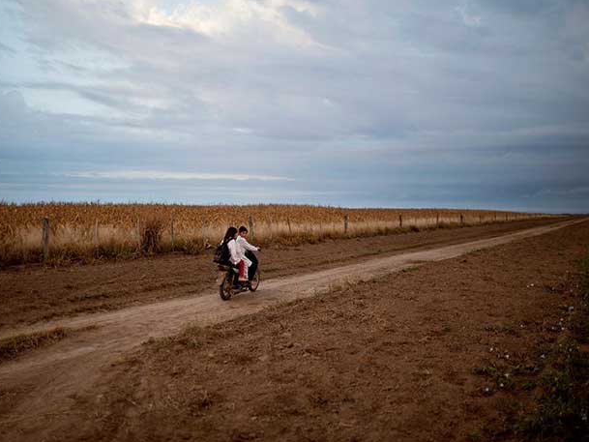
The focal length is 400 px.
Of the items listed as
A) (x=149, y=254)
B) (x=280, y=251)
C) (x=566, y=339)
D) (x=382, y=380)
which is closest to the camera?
(x=382, y=380)

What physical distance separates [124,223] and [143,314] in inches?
520

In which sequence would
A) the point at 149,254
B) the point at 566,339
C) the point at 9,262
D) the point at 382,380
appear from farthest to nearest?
the point at 149,254 > the point at 9,262 > the point at 566,339 > the point at 382,380

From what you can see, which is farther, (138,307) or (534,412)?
(138,307)

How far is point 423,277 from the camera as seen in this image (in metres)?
13.3

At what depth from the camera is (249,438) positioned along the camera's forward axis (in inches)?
170

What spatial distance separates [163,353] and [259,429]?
2.71 meters

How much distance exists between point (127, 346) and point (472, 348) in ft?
19.5

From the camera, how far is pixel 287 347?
6.85 meters

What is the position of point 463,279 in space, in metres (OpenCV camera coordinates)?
(5.25, 1.83, 12.90)

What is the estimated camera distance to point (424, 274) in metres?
13.9

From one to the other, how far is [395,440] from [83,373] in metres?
4.45

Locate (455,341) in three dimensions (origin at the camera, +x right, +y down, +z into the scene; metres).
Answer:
(2.79, 2.12, 7.20)

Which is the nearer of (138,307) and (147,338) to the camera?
(147,338)

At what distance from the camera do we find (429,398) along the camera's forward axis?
5174 millimetres

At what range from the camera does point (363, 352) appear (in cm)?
668

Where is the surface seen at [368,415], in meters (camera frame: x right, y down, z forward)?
(0.87, 2.31, 4.79)

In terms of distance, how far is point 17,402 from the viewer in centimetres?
485

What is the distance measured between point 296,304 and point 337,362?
3660 mm

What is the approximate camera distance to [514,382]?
563 cm

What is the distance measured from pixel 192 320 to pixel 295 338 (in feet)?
8.29

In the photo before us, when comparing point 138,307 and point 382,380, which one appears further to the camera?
point 138,307

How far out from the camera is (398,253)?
2104 centimetres
